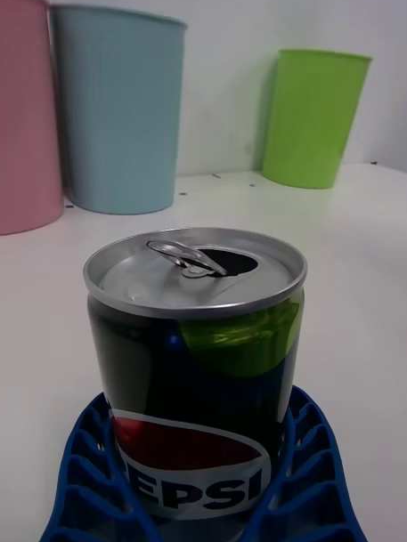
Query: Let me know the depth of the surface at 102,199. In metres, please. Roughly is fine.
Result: 0.45 m.
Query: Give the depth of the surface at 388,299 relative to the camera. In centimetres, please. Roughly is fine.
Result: 33 cm.
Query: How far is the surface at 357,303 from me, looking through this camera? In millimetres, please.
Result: 323 mm.
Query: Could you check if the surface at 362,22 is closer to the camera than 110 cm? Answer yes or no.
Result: Yes.
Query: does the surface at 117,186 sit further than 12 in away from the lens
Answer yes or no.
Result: Yes.
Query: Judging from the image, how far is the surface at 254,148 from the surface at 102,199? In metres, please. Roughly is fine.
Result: 0.40 m.
